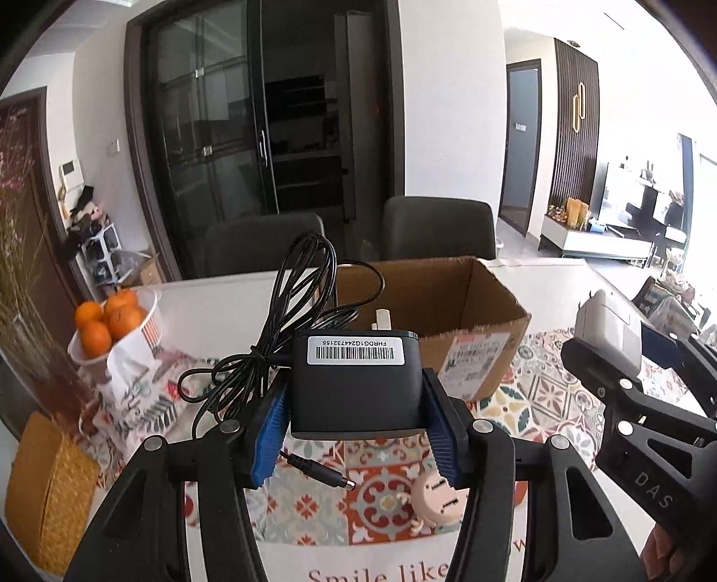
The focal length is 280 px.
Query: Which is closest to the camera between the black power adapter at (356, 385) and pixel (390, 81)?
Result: The black power adapter at (356, 385) is nearer.
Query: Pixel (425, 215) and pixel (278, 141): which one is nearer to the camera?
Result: It's pixel (425, 215).
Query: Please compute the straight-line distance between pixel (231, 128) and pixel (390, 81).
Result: roughly 87.9 cm
